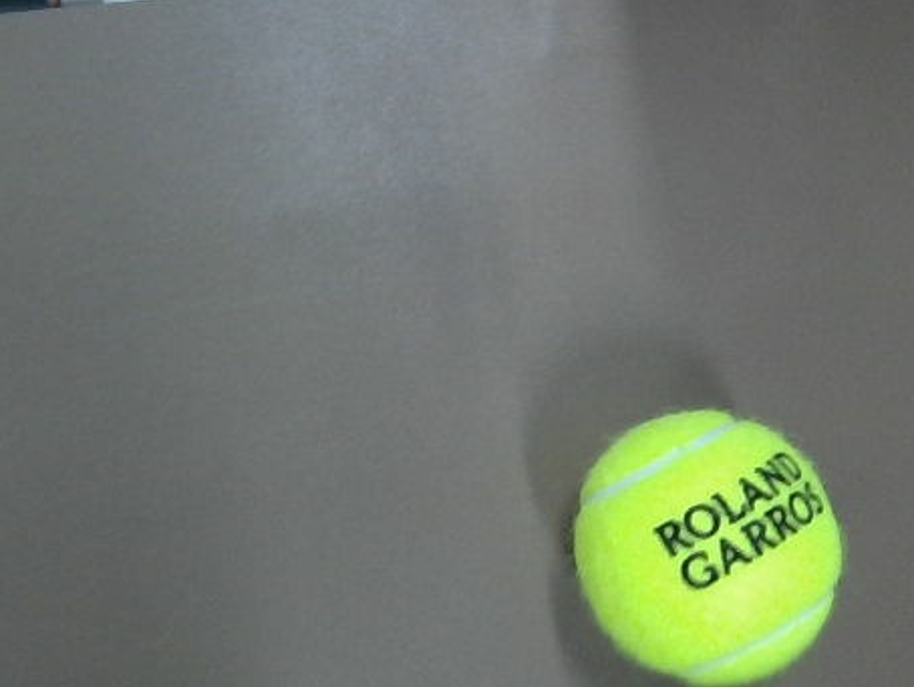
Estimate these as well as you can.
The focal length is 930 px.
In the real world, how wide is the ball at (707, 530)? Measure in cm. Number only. 6.8
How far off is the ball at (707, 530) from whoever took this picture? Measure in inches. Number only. 9.0
